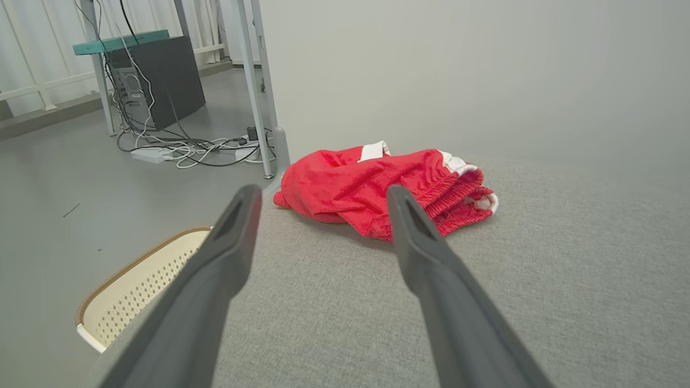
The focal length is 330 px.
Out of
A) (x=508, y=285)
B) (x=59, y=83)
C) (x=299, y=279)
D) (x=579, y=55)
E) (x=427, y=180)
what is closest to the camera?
(x=508, y=285)

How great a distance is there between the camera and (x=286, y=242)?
1.105ft

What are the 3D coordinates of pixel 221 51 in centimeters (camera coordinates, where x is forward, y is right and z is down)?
(328.4, -129.5, -149.9)

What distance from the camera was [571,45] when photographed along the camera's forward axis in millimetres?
590

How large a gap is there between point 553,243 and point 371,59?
61.3 centimetres

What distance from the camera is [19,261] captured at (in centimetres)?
96.8

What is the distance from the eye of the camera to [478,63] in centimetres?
67.4

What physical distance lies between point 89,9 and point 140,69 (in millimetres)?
344

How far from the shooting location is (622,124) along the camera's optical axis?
2.022ft

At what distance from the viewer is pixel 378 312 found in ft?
0.824

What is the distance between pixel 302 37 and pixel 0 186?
1.684 meters

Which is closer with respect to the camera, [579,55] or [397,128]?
[579,55]

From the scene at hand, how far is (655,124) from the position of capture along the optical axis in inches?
23.38

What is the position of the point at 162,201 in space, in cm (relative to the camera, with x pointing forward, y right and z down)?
(118.3, -67.8, 3.1)

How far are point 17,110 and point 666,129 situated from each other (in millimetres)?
3270

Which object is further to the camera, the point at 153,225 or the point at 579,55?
the point at 153,225

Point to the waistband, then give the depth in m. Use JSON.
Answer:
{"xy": [451, 190], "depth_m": 0.319}

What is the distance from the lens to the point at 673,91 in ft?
1.829
